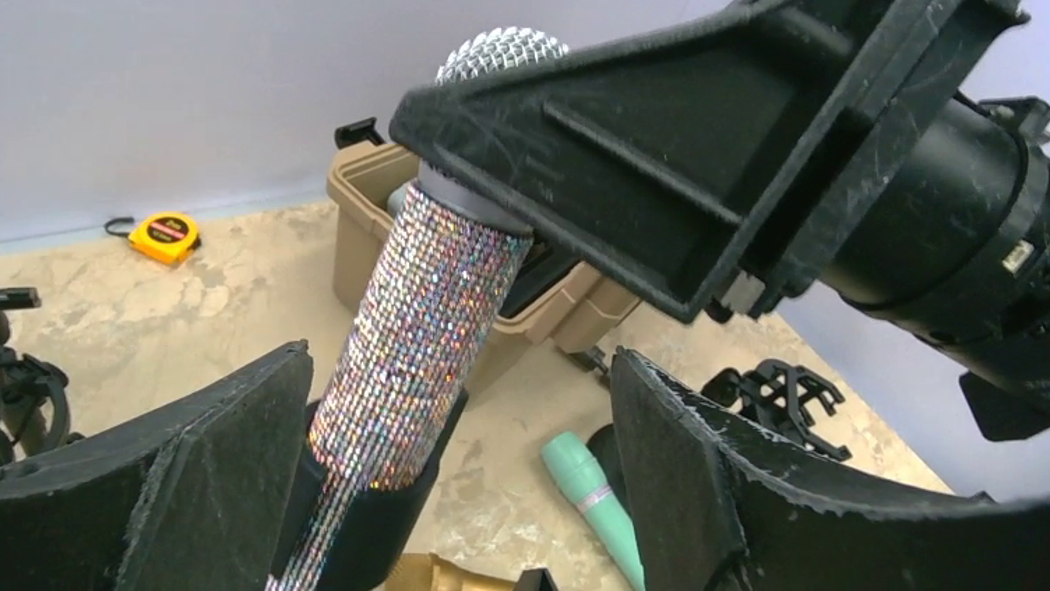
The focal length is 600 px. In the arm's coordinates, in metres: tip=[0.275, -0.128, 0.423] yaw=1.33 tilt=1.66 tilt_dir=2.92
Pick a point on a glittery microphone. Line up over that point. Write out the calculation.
Glittery microphone: at (457, 242)
Spot straight below the gripper: (425, 455)
Error right in the image ≈ -0.005 m (measured parallel to the ground, though from here the point appears right of the landing spot)
Error up in the image ≈ 0.026 m
Image right, in the arm's axes = (cos(yaw), sin(yaw)) = (cos(1.33), sin(1.33)) = (0.238, 0.971)
Image up, in the arm's axes = (-sin(yaw), cos(yaw)) = (-0.971, 0.238)
Move = error right × image right + error up × image up = -0.005 × (0.238, 0.971) + 0.026 × (-0.971, 0.238) = (-0.026, 0.001) m
Target = tip + move = (0.275, -0.128) + (-0.026, 0.001) = (0.249, -0.127) m
Distance to move = √((-0.026)² + 0.001²) = 0.026 m
Lined up to begin with (within 0.02 m)? 0.026 ≥ 0.02, so no
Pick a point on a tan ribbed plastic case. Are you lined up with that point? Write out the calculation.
Tan ribbed plastic case: at (589, 303)
Spot straight below the gripper: (425, 455)
Error right in the image ≈ 0.121 m
Error up in the image ≈ 0.190 m
Image right, in the arm's axes = (cos(yaw), sin(yaw)) = (cos(1.33), sin(1.33)) = (0.238, 0.971)
Image up, in the arm's axes = (-sin(yaw), cos(yaw)) = (-0.971, 0.238)
Move = error right × image right + error up × image up = 0.121 × (0.238, 0.971) + 0.190 × (-0.971, 0.238) = (-0.156, 0.163) m
Target = tip + move = (0.275, -0.128) + (-0.156, 0.163) = (0.119, 0.035) m
Distance to move = √((-0.156)² + 0.163²) = 0.226 m
Lined up (within 0.02 m)? 0.226 ≥ 0.02, so no
